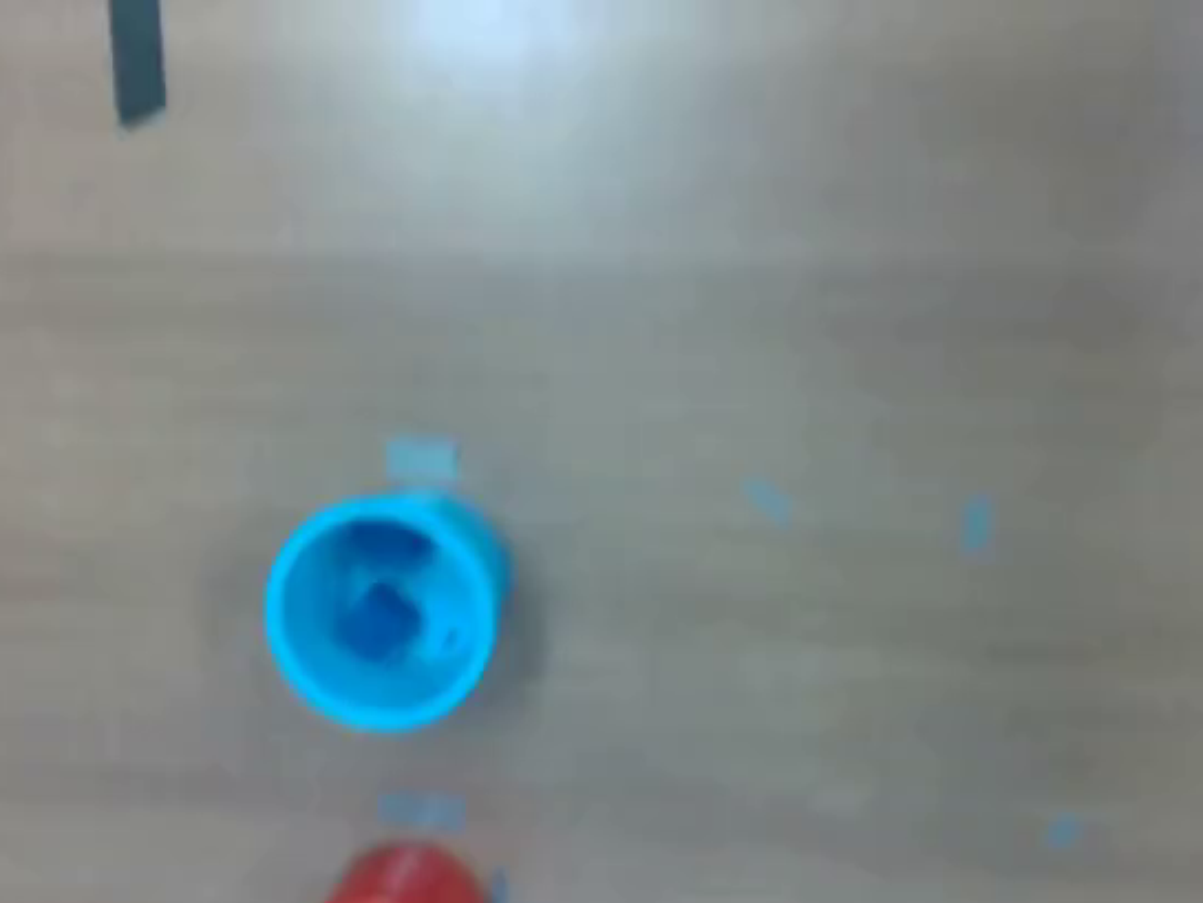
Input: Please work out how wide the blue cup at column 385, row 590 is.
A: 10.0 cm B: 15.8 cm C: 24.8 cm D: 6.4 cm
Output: A: 10.0 cm
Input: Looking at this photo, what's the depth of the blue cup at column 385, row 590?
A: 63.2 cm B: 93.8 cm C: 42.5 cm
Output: A: 63.2 cm
